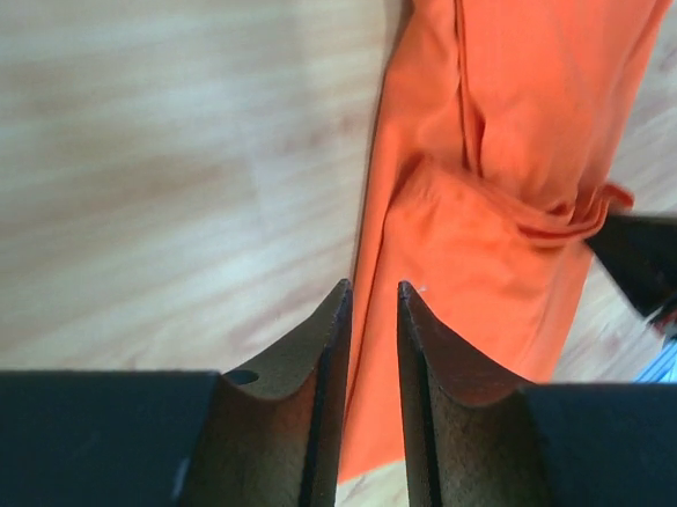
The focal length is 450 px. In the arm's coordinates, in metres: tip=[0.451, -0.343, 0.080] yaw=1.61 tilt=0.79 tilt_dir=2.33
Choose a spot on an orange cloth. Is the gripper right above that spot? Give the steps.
Orange cloth: at (520, 61)
Where the gripper would land: (283, 235)
Gap right in the picture ≈ 0.122 m
Gap up in the picture ≈ 0.071 m
Picture right, in the arm's axes = (cos(yaw), sin(yaw)) = (cos(1.61), sin(1.61)) = (-0.039, 0.999)
Picture up, in the arm's axes = (-sin(yaw), cos(yaw)) = (-0.999, -0.039)
Move = gap right × picture right + gap up × picture up = 0.122 × (-0.039, 0.999) + 0.071 × (-0.999, -0.039) = (-0.076, 0.119) m
New position = tip + move = (0.451, -0.343) + (-0.076, 0.119) = (0.375, -0.224) m
Distance to move = √((-0.076)² + 0.119²) = 0.141 m
Lined up (within 0.02 m)? 0.141 ≥ 0.02, so no
